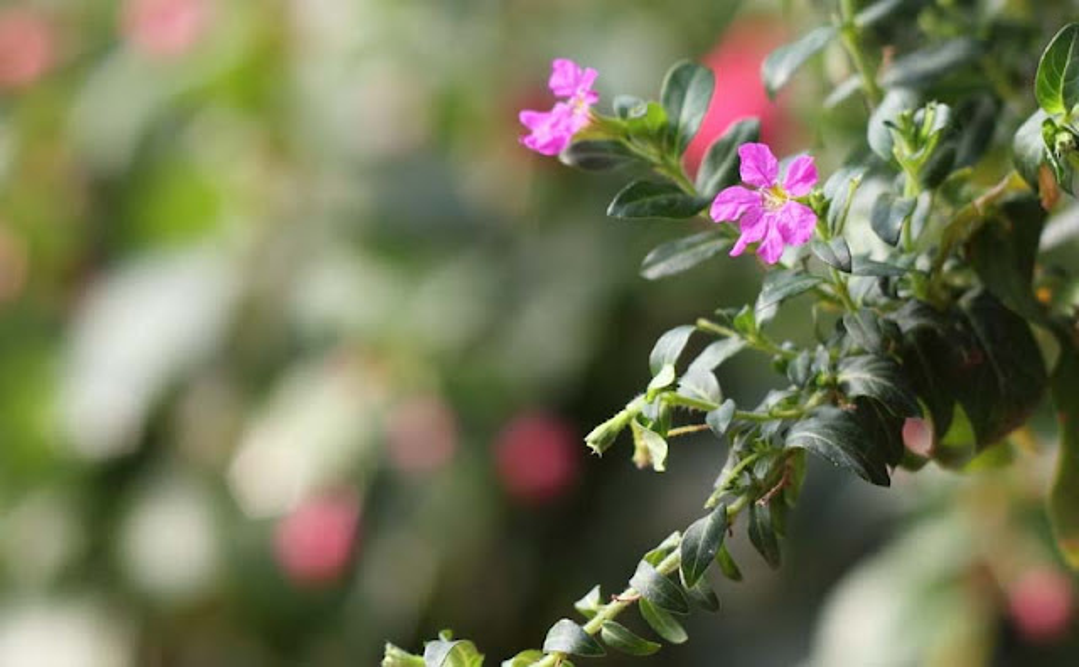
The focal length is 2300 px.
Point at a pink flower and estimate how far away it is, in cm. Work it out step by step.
Position in the image: (767, 202)
Opposite edges: (766, 260), (771, 150)
Size in the image = sqrt((771 - 766)^2 + (260 - 150)^2) = 110 px
Physical size ≈ 1.4 cm
Depth = focal length * physical size / size in the image = 2300 * 1.4 / 110 = 29.3 cm
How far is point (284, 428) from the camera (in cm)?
84.9
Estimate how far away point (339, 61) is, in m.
0.93
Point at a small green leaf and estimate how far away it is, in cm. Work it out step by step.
Position in the image: (654, 201)
Opposite edges: (611, 202), (707, 201)
Size in the image = sqrt((707 - 611)^2 + (202 - 201)^2) = 96 px
Physical size ≈ 1.3 cm
Depth = focal length * physical size / size in the image = 2300 * 1.3 / 96 = 31.1 cm
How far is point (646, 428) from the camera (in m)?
0.29
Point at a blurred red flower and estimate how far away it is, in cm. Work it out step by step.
Position in the image: (536, 457)
Opposite edges: (533, 502), (540, 413)
Size in the image = sqrt((540 - 533)^2 + (502 - 413)^2) = 89 px
Physical size ≈ 3.3 cm
Depth = focal length * physical size / size in the image = 2300 * 3.3 / 89 = 85.3 cm
